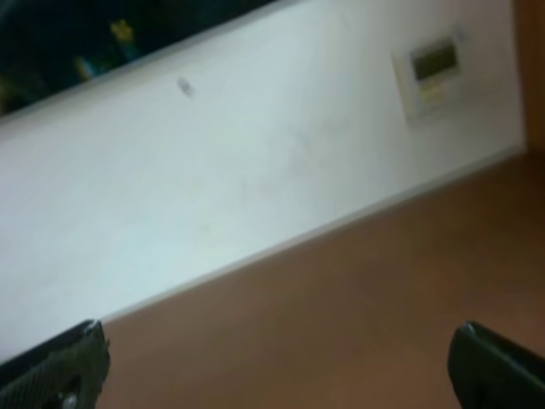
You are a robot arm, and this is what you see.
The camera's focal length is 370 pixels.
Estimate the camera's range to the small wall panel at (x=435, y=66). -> 64.3 cm.
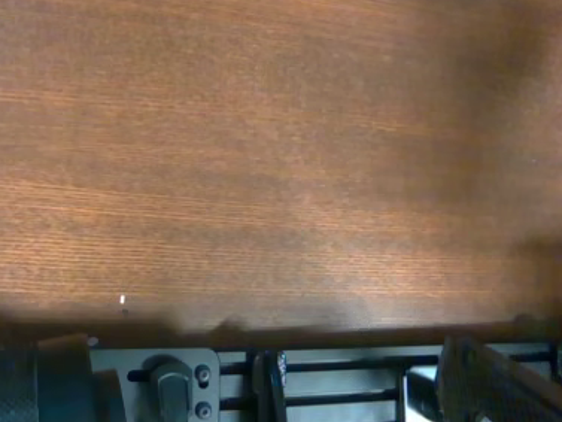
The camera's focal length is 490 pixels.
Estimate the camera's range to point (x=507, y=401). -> 8.2 cm.
